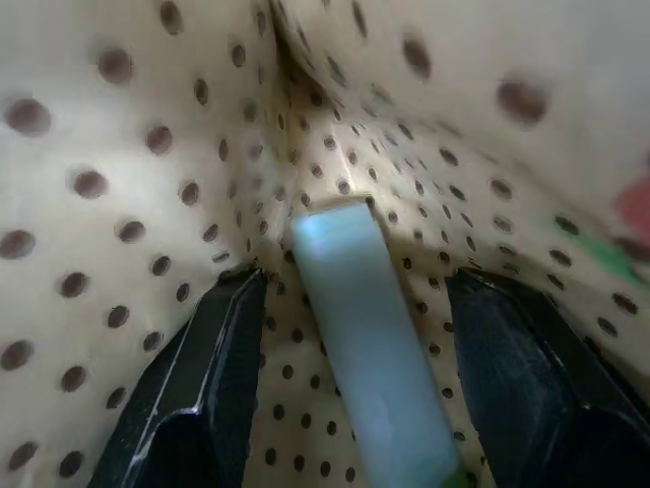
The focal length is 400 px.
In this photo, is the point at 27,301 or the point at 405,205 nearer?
the point at 27,301

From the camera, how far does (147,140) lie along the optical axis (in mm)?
65

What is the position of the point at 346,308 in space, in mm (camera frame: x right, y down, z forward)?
(7, 17, 104)

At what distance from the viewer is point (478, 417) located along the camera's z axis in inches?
3.21

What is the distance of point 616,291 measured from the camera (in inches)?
2.51

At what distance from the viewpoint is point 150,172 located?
67 mm

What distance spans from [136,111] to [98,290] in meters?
0.031

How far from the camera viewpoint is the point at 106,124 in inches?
2.41

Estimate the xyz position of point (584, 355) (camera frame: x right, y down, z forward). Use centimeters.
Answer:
(4.4, 1.9, 6.7)

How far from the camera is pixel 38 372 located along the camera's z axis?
0.206 ft

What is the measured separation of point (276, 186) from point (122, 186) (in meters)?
0.041

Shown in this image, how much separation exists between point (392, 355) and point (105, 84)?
0.085 metres

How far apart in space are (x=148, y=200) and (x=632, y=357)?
0.288ft

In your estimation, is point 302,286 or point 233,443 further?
point 302,286

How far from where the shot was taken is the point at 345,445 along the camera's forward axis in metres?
0.105

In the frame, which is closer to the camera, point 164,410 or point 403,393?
point 164,410

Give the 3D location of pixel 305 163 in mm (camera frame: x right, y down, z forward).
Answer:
(-4, -23, 112)

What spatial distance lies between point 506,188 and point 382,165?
0.039m

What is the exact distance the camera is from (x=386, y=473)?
0.101m

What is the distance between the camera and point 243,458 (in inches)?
2.97

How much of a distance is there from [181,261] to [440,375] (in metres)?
0.077
